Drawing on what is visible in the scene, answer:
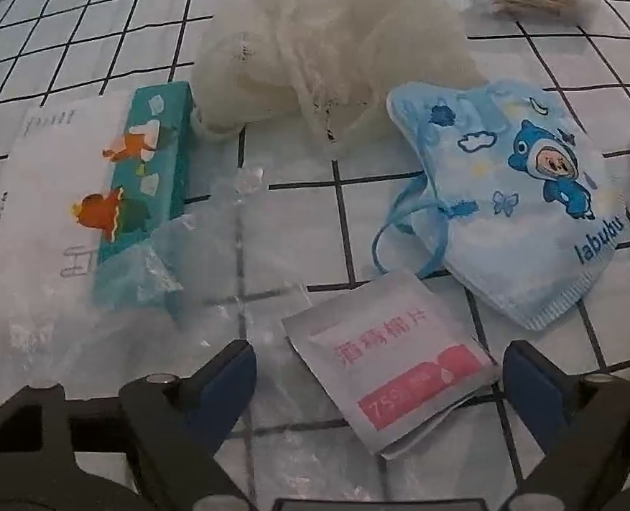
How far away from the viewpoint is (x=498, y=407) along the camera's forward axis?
0.501 feet

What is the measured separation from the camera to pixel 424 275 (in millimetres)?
180

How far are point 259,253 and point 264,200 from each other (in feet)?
0.081

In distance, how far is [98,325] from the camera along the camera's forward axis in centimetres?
16.3

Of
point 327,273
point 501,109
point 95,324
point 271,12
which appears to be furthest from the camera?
point 271,12

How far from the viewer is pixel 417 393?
0.149m

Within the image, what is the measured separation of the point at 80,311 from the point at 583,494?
0.491ft

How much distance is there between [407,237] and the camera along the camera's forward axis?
0.625 feet

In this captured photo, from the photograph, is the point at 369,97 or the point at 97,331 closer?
the point at 97,331

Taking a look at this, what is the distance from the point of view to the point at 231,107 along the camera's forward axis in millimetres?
214

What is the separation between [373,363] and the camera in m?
0.156

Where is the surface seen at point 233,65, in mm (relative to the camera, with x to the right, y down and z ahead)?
(-35, -77, 210)

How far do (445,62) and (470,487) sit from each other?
6.73 inches

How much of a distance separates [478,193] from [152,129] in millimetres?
129

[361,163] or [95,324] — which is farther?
[361,163]

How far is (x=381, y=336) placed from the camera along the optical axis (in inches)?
6.39

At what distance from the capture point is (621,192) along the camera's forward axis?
0.639 feet

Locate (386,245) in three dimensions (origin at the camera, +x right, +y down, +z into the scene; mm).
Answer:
(25, -4, 190)

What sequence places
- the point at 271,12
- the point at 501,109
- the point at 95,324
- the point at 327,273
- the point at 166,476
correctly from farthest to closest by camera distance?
the point at 271,12 > the point at 501,109 > the point at 327,273 > the point at 95,324 > the point at 166,476

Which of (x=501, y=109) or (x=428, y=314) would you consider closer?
(x=428, y=314)

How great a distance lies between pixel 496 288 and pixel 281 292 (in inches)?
2.82

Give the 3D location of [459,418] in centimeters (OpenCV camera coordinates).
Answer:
(4.2, 5.0, 15.2)

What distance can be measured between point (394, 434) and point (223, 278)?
81 mm
